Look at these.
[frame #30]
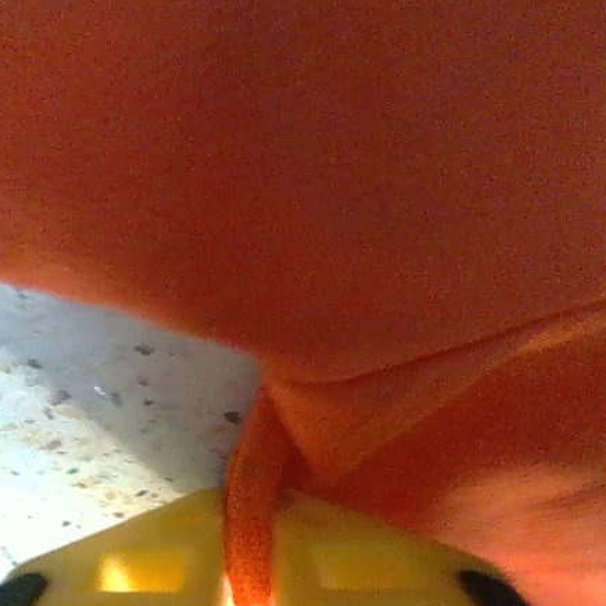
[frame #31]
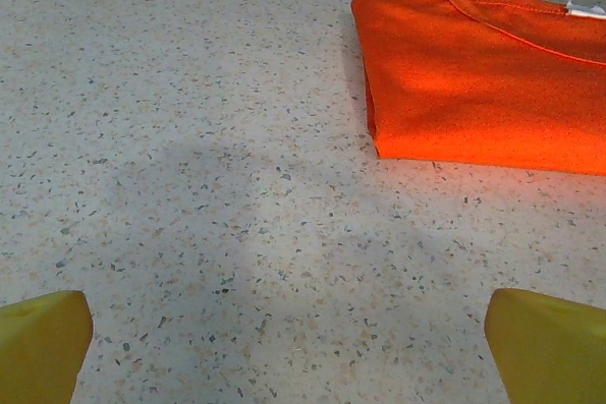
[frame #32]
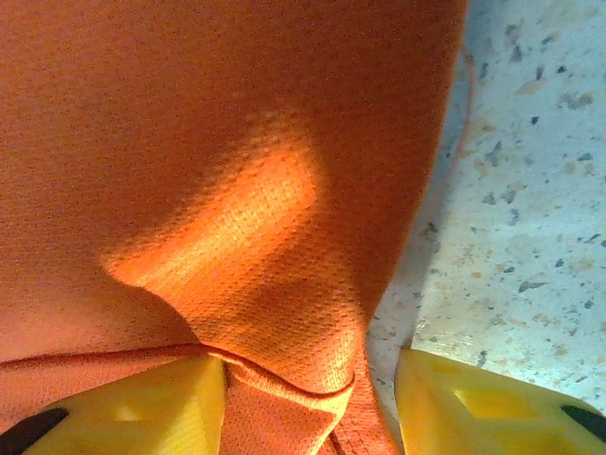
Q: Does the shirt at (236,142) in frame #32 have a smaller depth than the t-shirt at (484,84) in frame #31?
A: yes
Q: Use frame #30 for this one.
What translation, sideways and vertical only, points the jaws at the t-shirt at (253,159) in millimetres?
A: right 0 mm and up 61 mm
